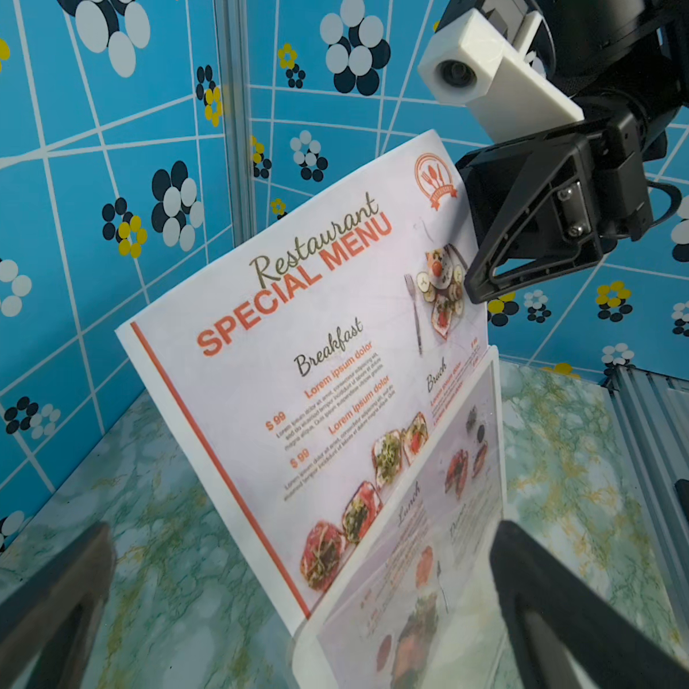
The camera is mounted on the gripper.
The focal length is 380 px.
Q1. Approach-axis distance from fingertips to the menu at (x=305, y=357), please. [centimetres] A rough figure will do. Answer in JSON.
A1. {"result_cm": 7}

